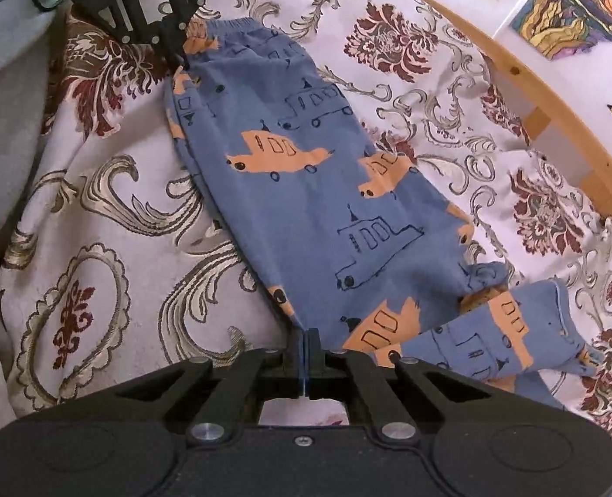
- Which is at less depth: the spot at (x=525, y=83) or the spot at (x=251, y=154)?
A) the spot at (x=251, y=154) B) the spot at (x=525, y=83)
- A
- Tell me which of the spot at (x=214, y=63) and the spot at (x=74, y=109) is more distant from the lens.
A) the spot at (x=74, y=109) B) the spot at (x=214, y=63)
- B
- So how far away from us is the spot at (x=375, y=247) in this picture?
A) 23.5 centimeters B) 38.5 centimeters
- A
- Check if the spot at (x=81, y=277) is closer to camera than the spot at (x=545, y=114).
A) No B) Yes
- B
